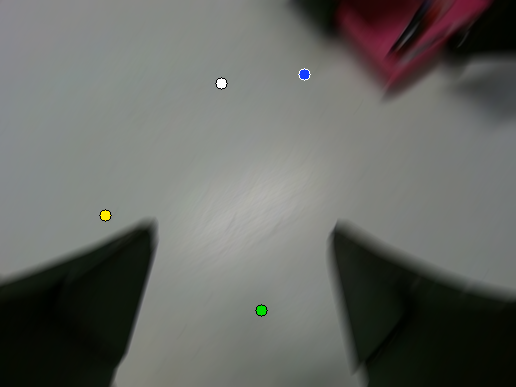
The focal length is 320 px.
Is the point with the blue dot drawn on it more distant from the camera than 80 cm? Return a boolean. False
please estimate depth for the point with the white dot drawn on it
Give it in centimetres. 36.3
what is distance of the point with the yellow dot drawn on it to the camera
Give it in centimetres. 33.0
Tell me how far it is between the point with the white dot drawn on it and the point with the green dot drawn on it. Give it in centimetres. 25.0
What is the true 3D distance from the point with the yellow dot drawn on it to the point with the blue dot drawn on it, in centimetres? 26.8
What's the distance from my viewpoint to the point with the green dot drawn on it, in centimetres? 29.9
